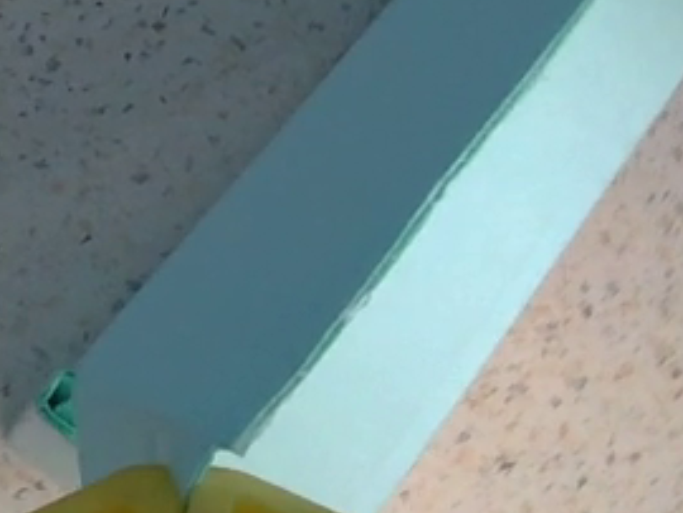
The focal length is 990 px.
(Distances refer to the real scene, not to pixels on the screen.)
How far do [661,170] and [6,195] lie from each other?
175 millimetres

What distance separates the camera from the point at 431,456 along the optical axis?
24.1cm

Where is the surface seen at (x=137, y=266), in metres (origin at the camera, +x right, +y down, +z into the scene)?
(-0.047, 0.002, 0.226)

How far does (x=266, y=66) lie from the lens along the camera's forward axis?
0.250 m

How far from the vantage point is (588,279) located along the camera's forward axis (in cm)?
26.7

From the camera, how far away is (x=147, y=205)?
9.07 inches

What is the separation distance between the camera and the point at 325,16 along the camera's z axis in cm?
25.9

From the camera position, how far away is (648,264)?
0.275 metres

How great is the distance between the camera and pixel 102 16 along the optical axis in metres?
0.237

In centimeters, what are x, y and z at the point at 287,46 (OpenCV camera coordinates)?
(-1.4, -5.4, 25.3)

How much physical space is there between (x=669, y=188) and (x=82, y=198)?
0.520 feet

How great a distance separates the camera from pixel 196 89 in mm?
242

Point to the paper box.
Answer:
(471,114)
